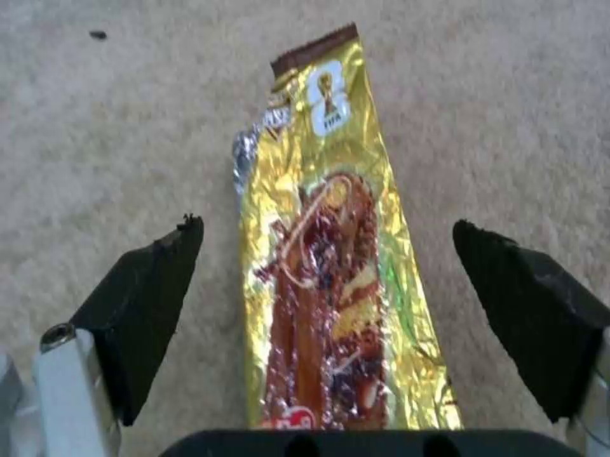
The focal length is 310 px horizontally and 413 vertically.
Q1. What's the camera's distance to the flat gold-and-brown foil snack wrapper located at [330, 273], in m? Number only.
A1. 0.132

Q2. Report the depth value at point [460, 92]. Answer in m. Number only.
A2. 0.196

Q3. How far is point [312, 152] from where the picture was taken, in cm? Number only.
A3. 15.6

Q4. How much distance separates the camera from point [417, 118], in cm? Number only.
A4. 19.0

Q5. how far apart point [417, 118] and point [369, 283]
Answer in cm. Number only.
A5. 10.2

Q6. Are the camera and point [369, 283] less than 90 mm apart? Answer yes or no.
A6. No.

